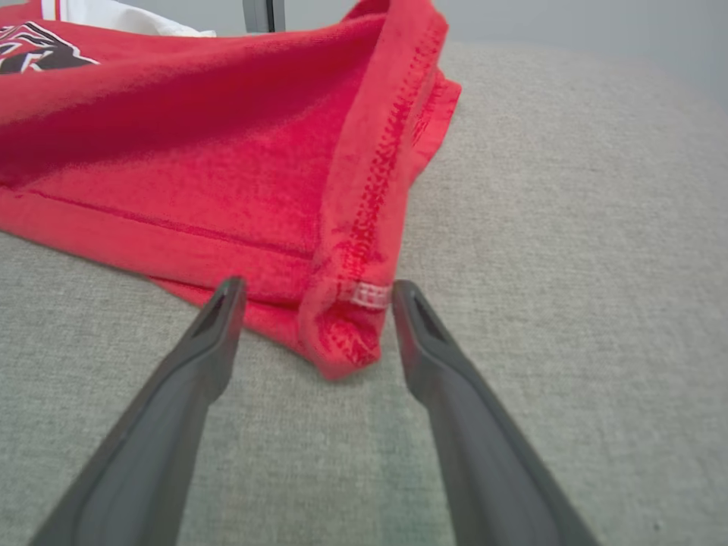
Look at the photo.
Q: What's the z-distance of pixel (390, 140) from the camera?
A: 9.8cm
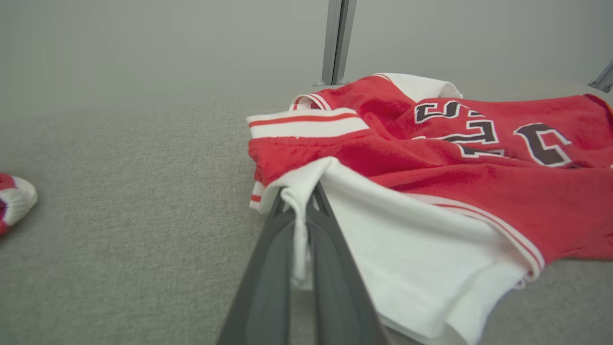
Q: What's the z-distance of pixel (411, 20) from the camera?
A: 56.1cm
